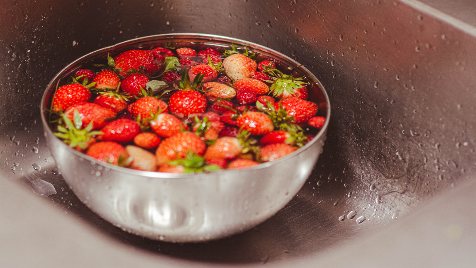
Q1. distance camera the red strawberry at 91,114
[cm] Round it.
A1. 35 centimeters.

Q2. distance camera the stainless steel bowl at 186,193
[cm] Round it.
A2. 30 centimeters.

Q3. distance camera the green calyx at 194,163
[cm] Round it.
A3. 31 centimeters.

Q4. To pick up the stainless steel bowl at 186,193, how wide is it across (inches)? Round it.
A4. 7 inches.

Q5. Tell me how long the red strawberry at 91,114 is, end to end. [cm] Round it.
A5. 4 centimeters.

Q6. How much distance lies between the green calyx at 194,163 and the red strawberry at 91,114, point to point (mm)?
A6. 97 millimeters.

